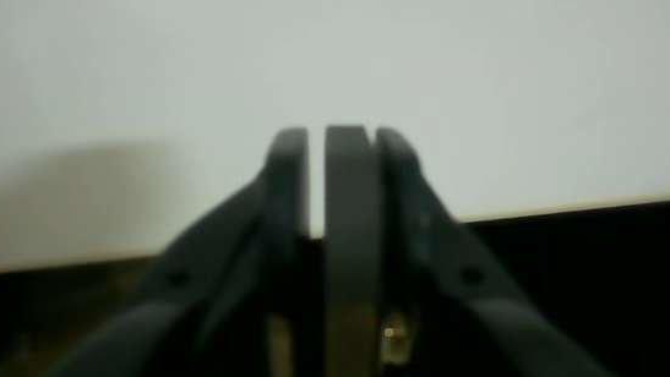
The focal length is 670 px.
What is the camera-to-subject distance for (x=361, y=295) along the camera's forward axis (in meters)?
0.093

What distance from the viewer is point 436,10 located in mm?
188

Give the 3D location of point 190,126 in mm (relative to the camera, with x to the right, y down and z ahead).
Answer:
(-52, -22, 240)

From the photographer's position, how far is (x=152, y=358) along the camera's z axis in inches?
2.80

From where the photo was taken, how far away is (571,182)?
0.615ft

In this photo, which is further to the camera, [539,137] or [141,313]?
[539,137]

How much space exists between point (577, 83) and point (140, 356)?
0.144 metres

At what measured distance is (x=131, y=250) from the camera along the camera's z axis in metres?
0.270

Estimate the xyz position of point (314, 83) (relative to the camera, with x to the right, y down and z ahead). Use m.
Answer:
(-0.007, -0.033, 0.212)

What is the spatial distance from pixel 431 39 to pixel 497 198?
50mm

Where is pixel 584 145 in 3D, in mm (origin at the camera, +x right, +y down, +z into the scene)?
(68, -12, 182)

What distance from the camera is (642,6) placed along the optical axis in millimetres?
165

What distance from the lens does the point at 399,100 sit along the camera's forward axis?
0.660ft

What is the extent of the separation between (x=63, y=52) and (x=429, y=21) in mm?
143

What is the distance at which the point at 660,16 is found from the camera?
0.164 metres

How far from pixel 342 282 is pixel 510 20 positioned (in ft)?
0.373

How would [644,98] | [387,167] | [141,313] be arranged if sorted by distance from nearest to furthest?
[141,313]
[387,167]
[644,98]

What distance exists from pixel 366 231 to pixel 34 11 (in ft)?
0.681

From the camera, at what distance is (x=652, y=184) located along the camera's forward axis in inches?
7.00

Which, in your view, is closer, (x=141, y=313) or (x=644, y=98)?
(x=141, y=313)

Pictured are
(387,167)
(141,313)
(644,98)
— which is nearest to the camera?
(141,313)

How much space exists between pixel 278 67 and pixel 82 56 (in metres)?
0.083
